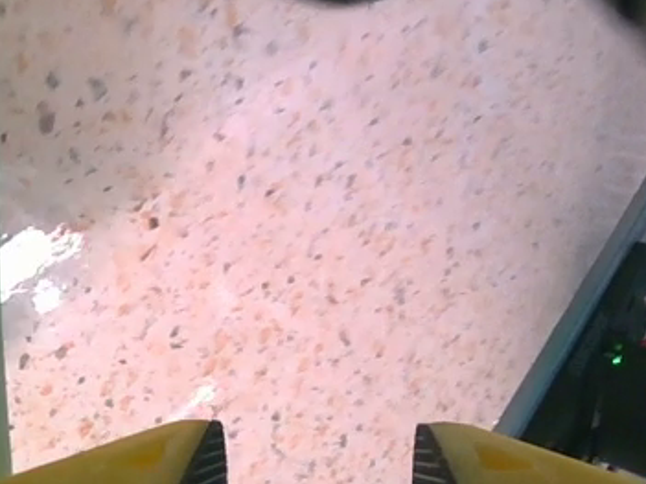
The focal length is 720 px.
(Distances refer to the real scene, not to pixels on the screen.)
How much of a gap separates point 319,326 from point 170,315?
4.9 cm

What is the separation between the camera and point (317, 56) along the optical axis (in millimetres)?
148

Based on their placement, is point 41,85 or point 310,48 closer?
point 41,85

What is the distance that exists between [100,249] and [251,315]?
0.141ft

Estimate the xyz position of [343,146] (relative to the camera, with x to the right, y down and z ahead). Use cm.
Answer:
(0.5, -2.2, 16.4)

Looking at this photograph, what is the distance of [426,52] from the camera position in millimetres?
185

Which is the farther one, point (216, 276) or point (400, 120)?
point (400, 120)

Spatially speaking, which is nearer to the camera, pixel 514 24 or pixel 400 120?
pixel 400 120

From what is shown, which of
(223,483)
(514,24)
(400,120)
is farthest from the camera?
(514,24)

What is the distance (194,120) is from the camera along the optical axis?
125mm

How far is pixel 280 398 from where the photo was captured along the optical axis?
16.5cm

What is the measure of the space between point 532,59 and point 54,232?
187 millimetres

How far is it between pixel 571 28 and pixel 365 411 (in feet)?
0.544

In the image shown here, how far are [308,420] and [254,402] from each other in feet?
0.078

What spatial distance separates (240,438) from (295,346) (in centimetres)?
2.3

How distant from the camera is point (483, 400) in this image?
0.274m

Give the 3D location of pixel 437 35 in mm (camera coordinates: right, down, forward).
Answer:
(30, -55, 187)

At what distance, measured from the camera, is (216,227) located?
135mm

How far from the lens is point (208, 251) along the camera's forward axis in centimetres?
13.5

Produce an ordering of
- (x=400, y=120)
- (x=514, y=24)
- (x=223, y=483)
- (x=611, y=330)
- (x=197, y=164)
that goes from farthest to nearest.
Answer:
(x=611, y=330) > (x=514, y=24) > (x=400, y=120) > (x=197, y=164) > (x=223, y=483)

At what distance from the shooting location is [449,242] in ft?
0.724

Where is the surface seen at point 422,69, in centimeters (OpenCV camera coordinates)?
(2.6, -4.5, 18.5)

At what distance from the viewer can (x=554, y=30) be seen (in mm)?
255
